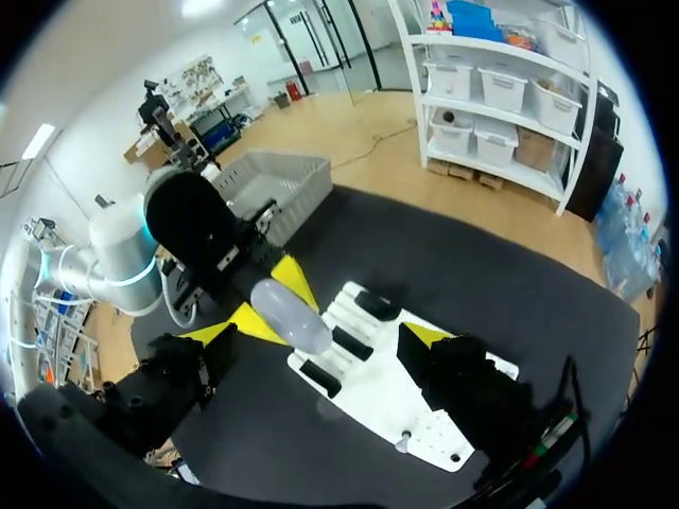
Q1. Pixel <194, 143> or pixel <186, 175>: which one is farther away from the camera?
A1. Pixel <194, 143>

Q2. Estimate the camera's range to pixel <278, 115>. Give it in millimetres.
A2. About 3412 millimeters

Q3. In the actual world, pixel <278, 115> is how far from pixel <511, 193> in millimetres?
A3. About 3686 millimeters

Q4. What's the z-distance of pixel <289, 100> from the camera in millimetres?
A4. About 3703 millimeters

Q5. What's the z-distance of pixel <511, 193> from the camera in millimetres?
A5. About 1127 millimeters

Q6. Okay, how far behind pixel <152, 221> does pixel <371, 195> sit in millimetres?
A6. About 308 millimeters

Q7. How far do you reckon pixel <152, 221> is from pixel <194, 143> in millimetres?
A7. About 3456 millimeters

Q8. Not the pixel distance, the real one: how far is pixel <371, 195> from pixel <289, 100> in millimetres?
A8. About 4367 millimeters

